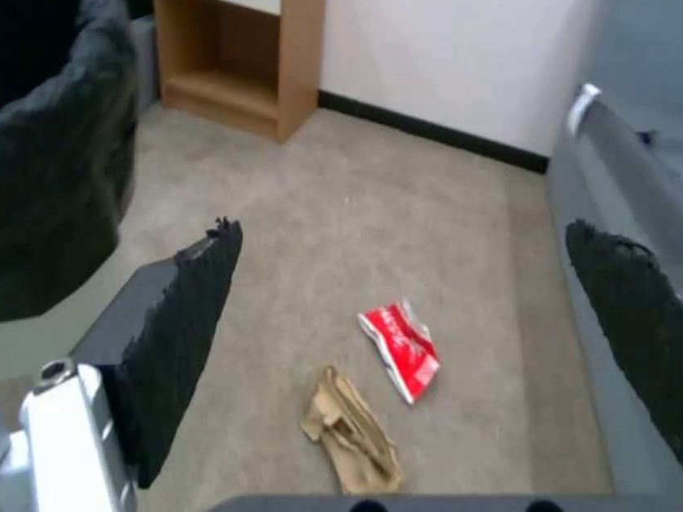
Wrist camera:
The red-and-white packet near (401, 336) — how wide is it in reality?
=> 85 mm.
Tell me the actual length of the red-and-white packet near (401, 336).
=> 147 mm.
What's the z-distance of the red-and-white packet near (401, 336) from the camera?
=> 688 mm.
